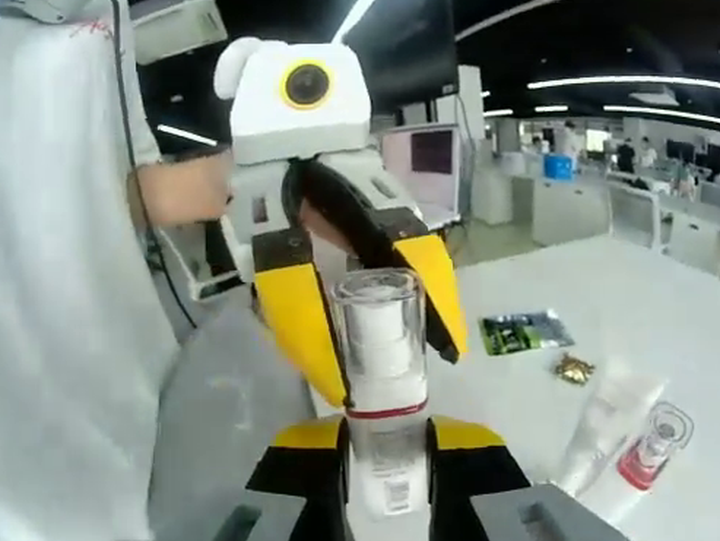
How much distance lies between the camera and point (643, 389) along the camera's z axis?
0.414 feet

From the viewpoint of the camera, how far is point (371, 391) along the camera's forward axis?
0.092m

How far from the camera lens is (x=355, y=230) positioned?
14.9cm

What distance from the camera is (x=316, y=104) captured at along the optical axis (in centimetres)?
13.9

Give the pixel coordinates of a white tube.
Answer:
[602, 429]

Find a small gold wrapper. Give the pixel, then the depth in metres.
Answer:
[574,366], 0.371 metres

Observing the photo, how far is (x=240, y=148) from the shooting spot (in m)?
0.142

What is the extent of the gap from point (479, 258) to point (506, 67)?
3636 mm

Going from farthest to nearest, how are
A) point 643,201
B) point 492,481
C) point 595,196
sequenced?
point 595,196 > point 643,201 > point 492,481

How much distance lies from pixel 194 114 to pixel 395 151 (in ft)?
15.363

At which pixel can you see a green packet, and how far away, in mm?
[526, 331], 484 mm

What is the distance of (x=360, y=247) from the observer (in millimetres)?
146

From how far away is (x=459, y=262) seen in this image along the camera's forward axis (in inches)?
103.22

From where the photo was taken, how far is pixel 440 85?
20.58 inches

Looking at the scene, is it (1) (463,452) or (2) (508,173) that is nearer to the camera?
(1) (463,452)

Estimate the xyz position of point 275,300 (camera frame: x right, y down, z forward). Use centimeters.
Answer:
(-2.8, 1.0, 10.1)

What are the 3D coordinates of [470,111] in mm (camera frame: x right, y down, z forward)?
(1627, -2437, 4048)

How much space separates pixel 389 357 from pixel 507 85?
20.529 ft

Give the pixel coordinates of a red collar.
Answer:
(652, 446)

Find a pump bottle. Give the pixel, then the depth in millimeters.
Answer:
[380,370], 90 millimeters

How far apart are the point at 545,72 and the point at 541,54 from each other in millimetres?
677

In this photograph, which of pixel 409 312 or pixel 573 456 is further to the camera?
pixel 573 456
